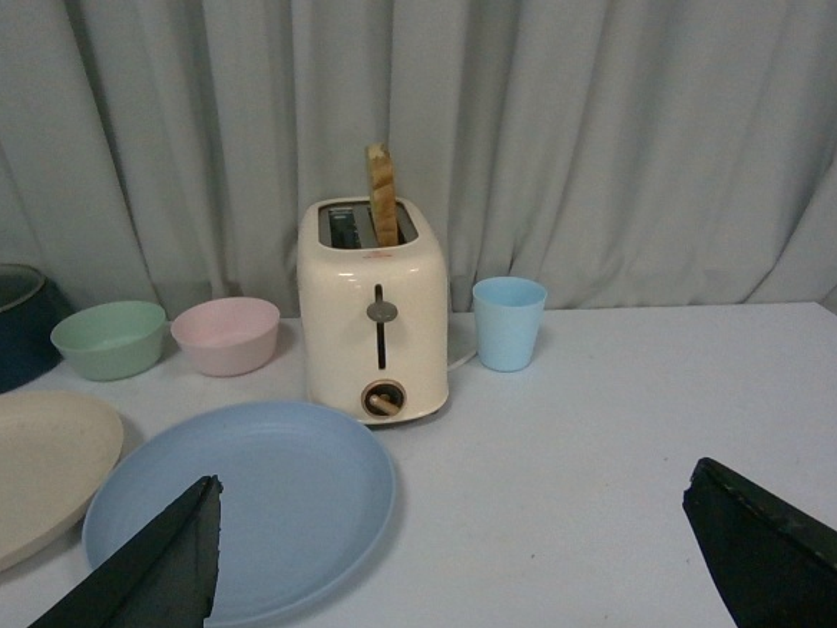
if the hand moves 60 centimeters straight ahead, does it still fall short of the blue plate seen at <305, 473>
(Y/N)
N

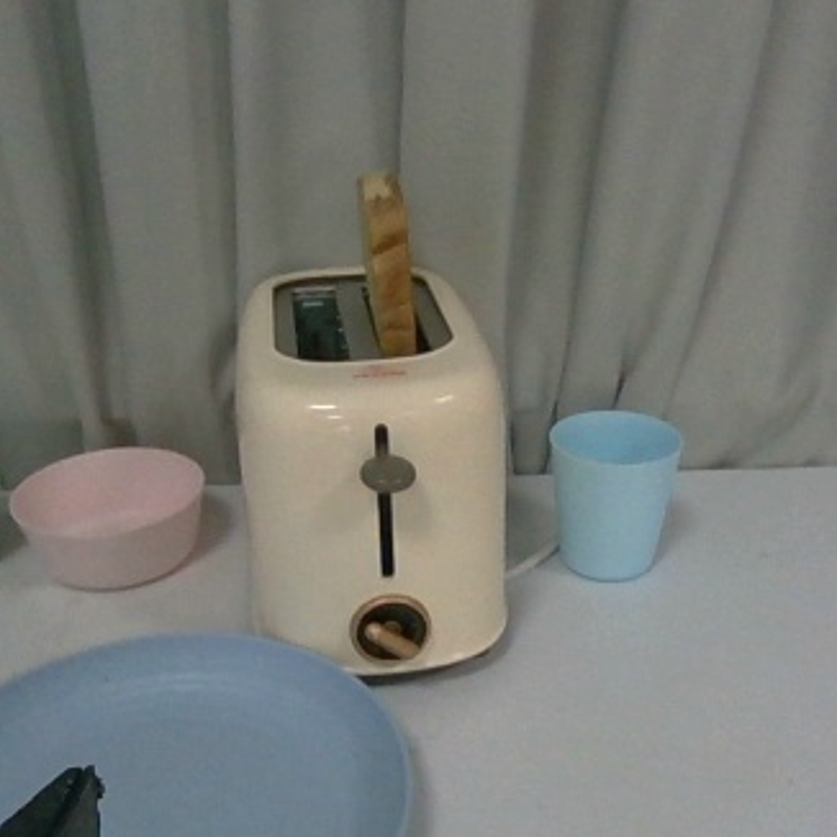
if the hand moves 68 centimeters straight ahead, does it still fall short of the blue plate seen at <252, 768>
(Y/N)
N

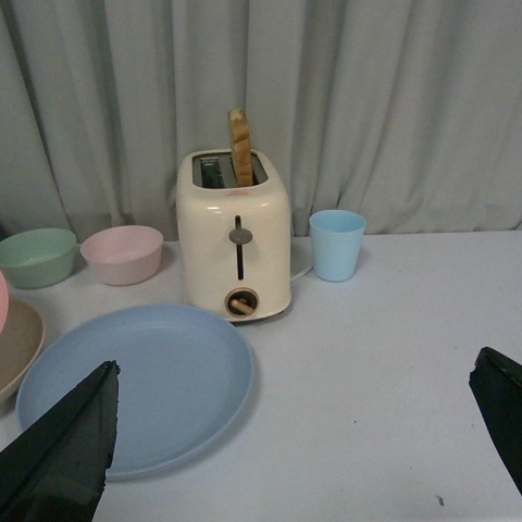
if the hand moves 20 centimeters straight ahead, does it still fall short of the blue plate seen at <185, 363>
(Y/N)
Y

